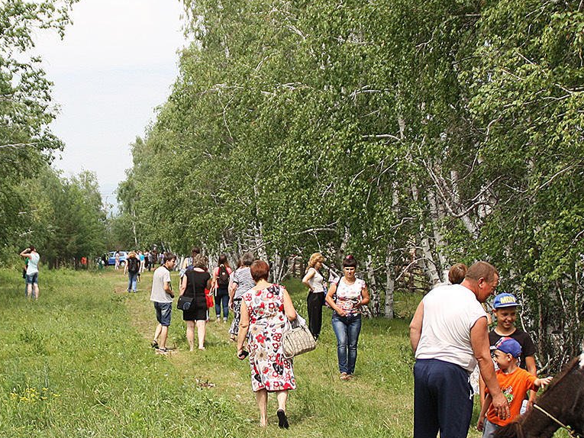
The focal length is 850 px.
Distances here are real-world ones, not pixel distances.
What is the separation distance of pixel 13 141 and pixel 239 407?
58.8 feet

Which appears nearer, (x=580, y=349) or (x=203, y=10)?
(x=580, y=349)

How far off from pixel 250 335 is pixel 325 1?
27.7 feet

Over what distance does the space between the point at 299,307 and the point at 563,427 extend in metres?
19.2

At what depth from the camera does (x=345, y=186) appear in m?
15.3

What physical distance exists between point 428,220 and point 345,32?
141 inches

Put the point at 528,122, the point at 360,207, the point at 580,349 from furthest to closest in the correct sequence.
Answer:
the point at 360,207 → the point at 580,349 → the point at 528,122

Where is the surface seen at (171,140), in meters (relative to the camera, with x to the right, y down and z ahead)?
(-4.93, -3.20, 34.22)

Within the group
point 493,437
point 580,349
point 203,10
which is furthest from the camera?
point 203,10

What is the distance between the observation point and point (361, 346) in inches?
646

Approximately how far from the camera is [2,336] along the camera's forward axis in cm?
1674

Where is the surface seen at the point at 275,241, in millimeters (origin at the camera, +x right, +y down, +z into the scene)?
(-371, 486, 18330)

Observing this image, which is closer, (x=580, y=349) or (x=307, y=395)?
(x=307, y=395)

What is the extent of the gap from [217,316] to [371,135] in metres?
9.45

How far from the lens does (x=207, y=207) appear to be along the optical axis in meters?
32.0

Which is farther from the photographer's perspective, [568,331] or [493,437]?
[568,331]

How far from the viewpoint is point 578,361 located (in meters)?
6.62

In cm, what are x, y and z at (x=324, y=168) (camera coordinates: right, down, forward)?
(60, -96, 1615)

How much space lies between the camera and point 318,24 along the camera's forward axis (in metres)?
15.2

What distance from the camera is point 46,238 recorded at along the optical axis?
243ft

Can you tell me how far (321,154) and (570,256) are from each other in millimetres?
6735

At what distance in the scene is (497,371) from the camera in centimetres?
683

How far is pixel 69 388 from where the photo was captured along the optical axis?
1073 cm
